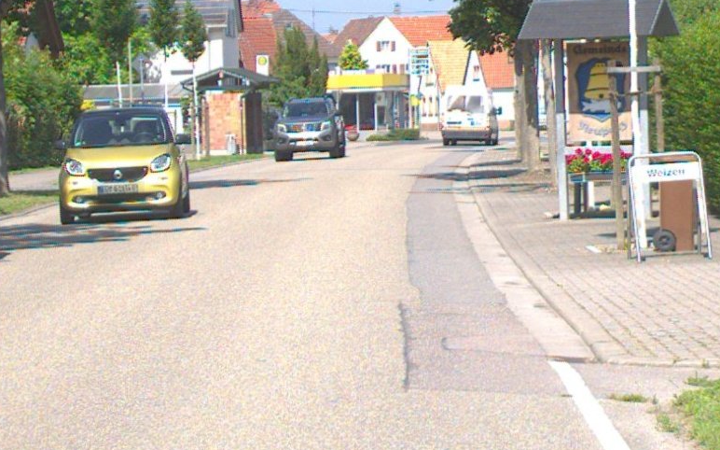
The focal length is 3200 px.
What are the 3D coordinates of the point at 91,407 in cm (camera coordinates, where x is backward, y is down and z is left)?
(-1615, 91, 135)

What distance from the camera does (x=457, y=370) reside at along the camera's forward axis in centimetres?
1824

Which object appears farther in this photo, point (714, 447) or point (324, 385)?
point (324, 385)

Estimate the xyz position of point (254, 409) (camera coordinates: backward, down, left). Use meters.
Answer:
(-15.97, 0.91, 0.53)

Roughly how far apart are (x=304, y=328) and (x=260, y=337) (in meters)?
0.92

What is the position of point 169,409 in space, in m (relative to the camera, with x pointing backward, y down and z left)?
(-16.12, 0.92, 0.96)

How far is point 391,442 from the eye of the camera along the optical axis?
1456 centimetres

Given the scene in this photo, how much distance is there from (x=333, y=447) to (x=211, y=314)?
8819mm

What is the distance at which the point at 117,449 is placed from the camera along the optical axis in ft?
46.6

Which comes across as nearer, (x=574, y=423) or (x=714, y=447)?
(x=714, y=447)

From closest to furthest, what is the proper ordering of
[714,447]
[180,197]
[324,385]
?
[714,447] < [324,385] < [180,197]

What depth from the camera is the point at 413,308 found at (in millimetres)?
23597

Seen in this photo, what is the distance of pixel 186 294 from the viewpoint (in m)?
25.5

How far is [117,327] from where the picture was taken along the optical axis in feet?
71.6

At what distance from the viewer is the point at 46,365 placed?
738 inches

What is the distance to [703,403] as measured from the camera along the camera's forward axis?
16.2m

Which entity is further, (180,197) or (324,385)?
(180,197)

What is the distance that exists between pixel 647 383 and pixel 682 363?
88cm

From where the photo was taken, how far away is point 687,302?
77.4 ft

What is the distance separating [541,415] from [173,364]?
140 inches

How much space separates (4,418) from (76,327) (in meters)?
6.54

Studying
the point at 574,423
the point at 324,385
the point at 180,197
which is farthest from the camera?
the point at 180,197

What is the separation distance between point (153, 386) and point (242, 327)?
4.29 meters
